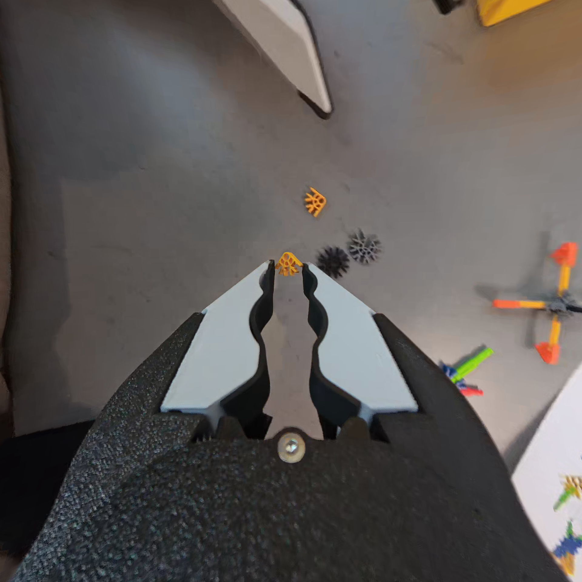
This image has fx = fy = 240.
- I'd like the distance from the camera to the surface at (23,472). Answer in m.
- ~0.22 metres
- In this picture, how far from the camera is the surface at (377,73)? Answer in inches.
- ~6 inches
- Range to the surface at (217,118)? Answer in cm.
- ~18 centimetres
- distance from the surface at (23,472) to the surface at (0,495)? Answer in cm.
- ~4 centimetres
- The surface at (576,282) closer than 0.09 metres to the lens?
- no
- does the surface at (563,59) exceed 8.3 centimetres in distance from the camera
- yes
